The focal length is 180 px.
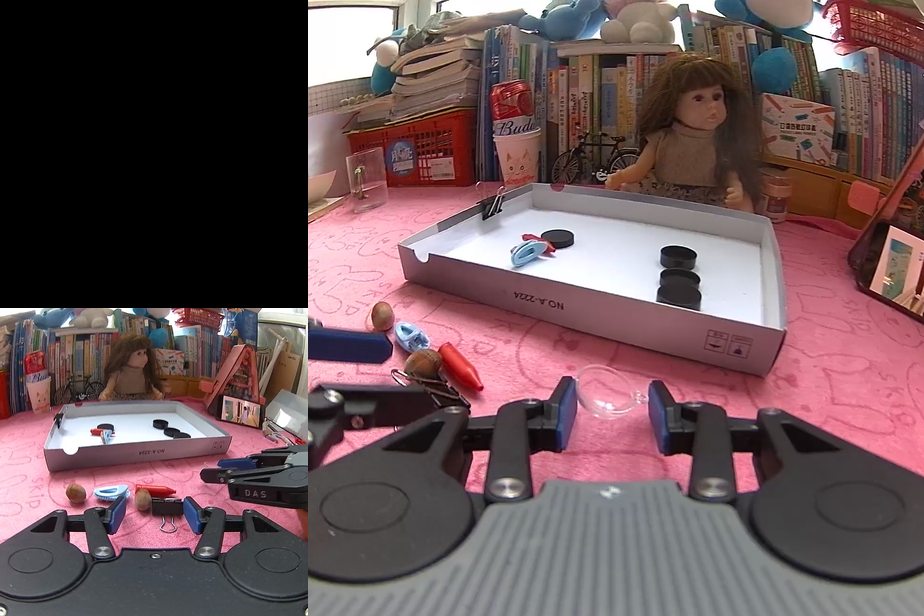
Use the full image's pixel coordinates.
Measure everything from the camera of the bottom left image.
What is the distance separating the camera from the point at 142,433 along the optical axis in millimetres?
342

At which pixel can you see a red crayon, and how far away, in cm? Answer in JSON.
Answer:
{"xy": [154, 490], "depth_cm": 19.6}

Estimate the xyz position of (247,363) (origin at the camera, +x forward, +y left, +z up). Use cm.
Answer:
(41.9, -28.2, 29.7)

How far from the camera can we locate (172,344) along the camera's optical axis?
22.87 inches

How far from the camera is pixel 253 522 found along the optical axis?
0.079 m

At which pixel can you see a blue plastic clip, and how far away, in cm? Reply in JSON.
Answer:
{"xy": [112, 492], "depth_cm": 18.6}

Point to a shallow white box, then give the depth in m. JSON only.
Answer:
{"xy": [138, 452], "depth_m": 0.245}

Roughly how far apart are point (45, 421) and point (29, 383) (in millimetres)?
133

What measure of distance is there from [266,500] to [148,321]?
0.677 m

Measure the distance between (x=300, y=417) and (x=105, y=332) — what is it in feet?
2.559

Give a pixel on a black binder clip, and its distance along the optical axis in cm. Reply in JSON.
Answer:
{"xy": [167, 507], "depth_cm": 17.5}

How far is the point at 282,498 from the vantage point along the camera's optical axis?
112 millimetres

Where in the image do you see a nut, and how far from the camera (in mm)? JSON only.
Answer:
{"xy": [75, 493], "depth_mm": 172}

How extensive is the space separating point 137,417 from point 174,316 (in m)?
0.576

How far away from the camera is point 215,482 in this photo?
0.208m

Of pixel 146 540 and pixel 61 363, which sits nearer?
pixel 146 540

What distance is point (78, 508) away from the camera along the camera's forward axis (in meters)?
0.174

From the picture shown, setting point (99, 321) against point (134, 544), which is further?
point (99, 321)

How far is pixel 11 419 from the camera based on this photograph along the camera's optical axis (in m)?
0.385

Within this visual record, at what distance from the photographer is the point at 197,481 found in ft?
0.773

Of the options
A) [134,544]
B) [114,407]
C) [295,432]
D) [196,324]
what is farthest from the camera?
[196,324]

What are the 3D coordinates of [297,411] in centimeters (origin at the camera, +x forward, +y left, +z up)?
(52.2, -58.4, 20.3)
